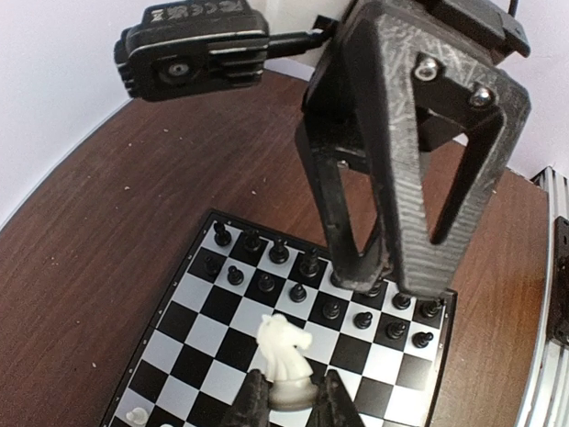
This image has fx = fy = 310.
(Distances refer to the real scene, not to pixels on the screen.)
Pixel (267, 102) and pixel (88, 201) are 30 cm apart.
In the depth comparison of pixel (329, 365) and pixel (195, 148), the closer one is pixel (329, 365).
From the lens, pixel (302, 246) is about 31 cm away.
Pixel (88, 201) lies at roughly 36 cm from the camera.
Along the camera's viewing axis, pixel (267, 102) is 47 cm out.
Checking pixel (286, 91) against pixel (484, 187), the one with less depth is pixel (484, 187).
